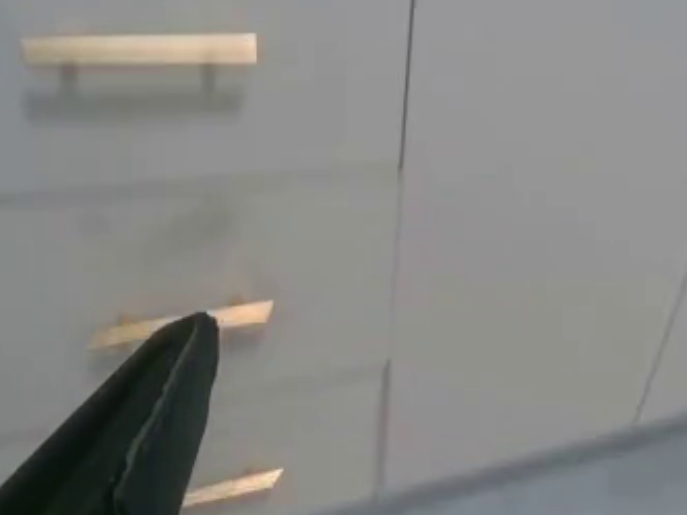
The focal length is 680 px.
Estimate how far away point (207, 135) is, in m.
0.527
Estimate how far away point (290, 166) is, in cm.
57.1
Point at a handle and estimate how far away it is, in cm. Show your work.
Location: (69, 50)
Opposite edges: (23, 52), (255, 49)
Apparent size = √((255 - 23)² + (52 - 49)²) = 232 px
Actual size ≈ 15.1 cm
Depth = focal length · actual size / apparent size = 680 · 15.1 / 232 = 44.3 cm
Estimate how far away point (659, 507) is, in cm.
102.9
